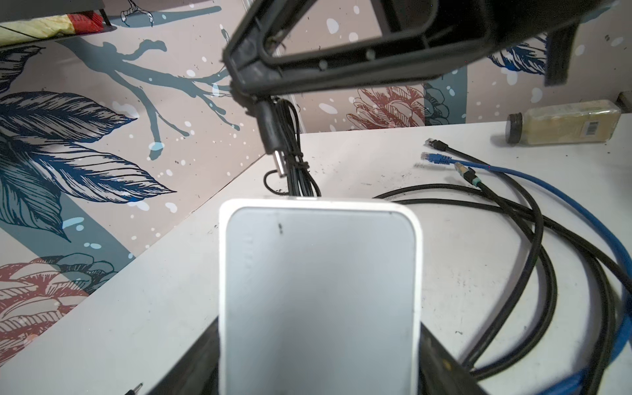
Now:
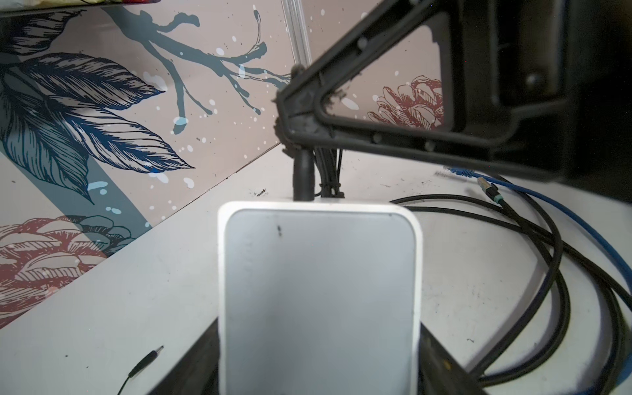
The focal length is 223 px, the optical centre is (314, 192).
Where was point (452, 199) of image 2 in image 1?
[433, 188]
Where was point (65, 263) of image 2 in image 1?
[44, 308]
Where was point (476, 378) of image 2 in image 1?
[469, 372]
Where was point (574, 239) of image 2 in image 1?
[554, 212]
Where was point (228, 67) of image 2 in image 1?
[201, 88]
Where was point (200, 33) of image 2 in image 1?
[168, 57]
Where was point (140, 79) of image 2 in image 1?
[109, 109]
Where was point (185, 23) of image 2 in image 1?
[151, 49]
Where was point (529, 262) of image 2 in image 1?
[512, 243]
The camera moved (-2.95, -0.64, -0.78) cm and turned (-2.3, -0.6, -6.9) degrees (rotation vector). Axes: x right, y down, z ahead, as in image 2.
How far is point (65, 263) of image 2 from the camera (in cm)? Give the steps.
Match in image 1: (44, 308)
Lens distortion: small, but non-square pixels can throw off triangulation
Estimated depth ≈ 40.1 cm
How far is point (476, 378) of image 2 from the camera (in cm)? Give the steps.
Match in image 1: (469, 372)
Lens distortion: small, but non-square pixels can throw off triangulation
Estimated depth ≈ 17.3 cm
